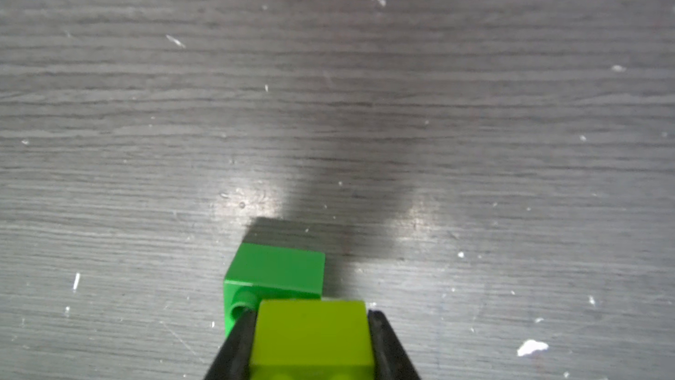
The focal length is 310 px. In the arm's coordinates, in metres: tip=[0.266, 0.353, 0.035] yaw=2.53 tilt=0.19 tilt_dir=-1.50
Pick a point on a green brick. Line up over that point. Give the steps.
Green brick: at (276, 271)
Going straight down, the gripper lands at: (323, 326)
Gap right in the picture ~ -0.017 m
Gap up in the picture ~ 0.010 m
Picture right, in the arm's axes = (cos(yaw), sin(yaw)) = (cos(2.53), sin(2.53)) = (-0.819, 0.574)
Picture up, in the arm's axes = (-sin(yaw), cos(yaw)) = (-0.574, -0.819)
Move = gap right * picture right + gap up * picture up = -0.017 * (-0.819, 0.574) + 0.010 * (-0.574, -0.819) = (0.008, -0.018) m
Goal = tip + move = (0.266, 0.353) + (0.008, -0.018) = (0.274, 0.335) m
Distance to move = sqrt(0.008**2 + (-0.018)**2) = 0.01970 m
Lined up before the move (within 0.02 m)? 0.01970 < 0.02, so yes
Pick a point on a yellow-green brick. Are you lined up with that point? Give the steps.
Yellow-green brick: at (310, 338)
Going straight down, the gripper lands at: (323, 326)
Gap right in the picture ~ -0.001 m
Gap up in the picture ~ 0.010 m (measured in the arm's xy plane; from this camera angle, the point appears below the landing spot)
Picture right, in the arm's axes = (cos(yaw), sin(yaw)) = (cos(2.53), sin(2.53)) = (-0.819, 0.574)
Picture up, in the arm's axes = (-sin(yaw), cos(yaw)) = (-0.574, -0.819)
Move = gap right * picture right + gap up * picture up = -0.001 * (-0.819, 0.574) + 0.010 * (-0.574, -0.819) = (-0.005, -0.009) m
Goal = tip + move = (0.266, 0.353) + (-0.005, -0.009) = (0.261, 0.344) m
Distance to move = sqrt((-0.005)**2 + (-0.009)**2) = 0.010 m
Lined up (within 0.02 m)? 0.010 < 0.02, so yes
